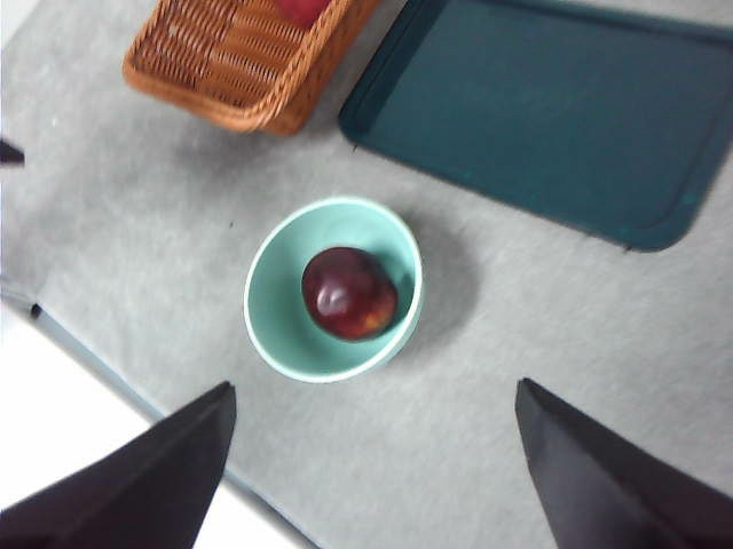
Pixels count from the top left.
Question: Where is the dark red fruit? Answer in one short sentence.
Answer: The dark red fruit is in the light green bowl.

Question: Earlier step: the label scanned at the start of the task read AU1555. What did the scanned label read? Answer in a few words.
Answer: It read AU1555.

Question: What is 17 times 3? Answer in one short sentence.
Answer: 17 times 3 is 51.

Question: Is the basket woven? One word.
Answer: Yes

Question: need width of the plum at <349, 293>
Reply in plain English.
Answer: Looks like 5.3 centimeters.

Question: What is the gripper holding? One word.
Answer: Nothing

